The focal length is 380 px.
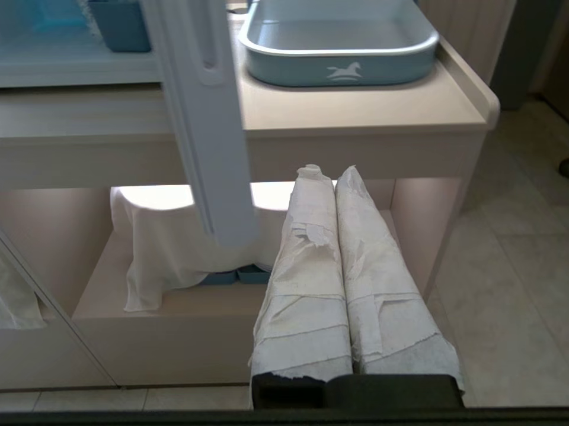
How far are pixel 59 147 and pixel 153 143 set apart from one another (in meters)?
0.140

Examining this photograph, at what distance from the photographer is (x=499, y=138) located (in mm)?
1988

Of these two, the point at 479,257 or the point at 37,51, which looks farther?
the point at 479,257

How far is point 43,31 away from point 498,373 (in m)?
1.465

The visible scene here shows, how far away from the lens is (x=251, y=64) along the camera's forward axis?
0.664 metres

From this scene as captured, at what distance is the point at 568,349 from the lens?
1.204 meters

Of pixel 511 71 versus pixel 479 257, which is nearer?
pixel 479 257

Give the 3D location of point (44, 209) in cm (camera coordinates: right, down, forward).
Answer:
(-51.1, -0.7, 83.5)

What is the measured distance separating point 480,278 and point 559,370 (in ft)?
1.219

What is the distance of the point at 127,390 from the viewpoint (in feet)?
3.894

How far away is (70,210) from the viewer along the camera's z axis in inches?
36.45

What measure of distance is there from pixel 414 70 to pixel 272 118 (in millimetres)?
261

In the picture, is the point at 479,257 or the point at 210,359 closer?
the point at 210,359

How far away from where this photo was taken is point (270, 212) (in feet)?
2.632

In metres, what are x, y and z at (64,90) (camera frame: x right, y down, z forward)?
(-0.375, -0.210, 0.670)

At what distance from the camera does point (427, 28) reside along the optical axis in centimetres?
68.6

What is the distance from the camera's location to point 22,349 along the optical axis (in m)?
1.012
